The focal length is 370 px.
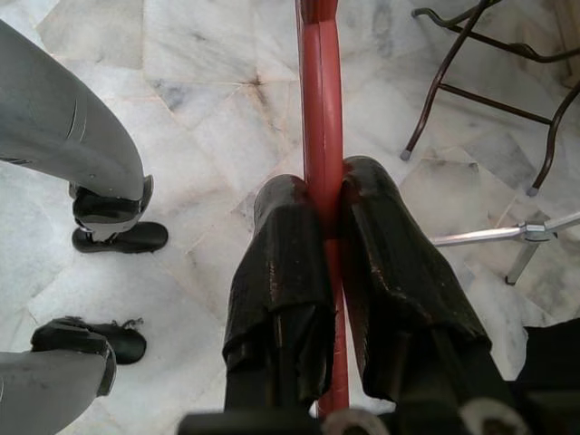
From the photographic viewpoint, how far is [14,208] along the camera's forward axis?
0.715 meters

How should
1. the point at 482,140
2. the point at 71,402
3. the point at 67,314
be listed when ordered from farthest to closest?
the point at 482,140 → the point at 67,314 → the point at 71,402

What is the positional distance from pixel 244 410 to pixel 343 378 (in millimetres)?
41

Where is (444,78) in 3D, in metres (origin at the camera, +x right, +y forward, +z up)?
(0.493, 1.159, 0.427)

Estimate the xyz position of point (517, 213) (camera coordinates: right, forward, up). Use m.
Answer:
(0.659, 1.048, -0.009)

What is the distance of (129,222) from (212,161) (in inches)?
15.52

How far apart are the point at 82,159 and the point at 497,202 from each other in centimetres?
107.4

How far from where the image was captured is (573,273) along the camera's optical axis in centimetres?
102.1

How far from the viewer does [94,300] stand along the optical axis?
2.276 feet

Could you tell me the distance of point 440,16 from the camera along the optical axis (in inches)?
50.97

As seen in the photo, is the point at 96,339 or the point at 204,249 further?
the point at 204,249

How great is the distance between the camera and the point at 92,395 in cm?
38.7

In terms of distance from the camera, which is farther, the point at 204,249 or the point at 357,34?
the point at 357,34

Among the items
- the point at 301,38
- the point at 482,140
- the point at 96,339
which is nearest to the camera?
the point at 301,38

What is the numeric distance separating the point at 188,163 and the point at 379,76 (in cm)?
66.2

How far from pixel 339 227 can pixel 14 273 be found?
81.3 cm

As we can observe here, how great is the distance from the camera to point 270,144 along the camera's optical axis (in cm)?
92.3

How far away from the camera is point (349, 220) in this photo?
74 mm

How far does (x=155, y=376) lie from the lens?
0.680 m

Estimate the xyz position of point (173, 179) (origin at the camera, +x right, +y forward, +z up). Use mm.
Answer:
(-269, 816, 70)

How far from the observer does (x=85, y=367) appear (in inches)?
14.82

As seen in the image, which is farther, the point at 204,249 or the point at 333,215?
the point at 204,249

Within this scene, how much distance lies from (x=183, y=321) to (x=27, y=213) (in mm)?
382
